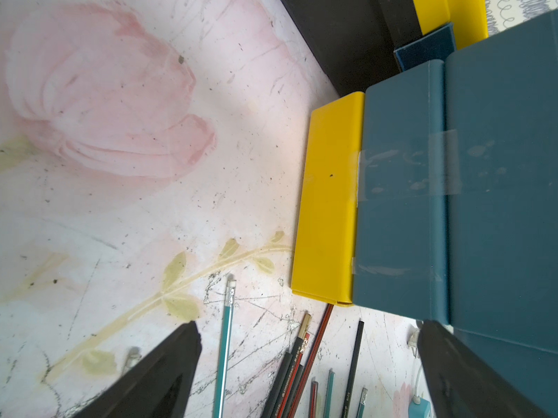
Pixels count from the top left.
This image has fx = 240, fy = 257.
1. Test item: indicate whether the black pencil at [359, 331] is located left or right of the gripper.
right
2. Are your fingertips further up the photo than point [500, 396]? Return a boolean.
true
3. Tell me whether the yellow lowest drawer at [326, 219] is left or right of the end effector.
right
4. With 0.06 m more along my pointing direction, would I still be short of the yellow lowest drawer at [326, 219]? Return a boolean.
true
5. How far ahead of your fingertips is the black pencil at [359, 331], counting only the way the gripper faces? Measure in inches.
about 7 in
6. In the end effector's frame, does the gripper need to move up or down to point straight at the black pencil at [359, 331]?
down
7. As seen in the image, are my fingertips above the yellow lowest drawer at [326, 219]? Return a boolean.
false
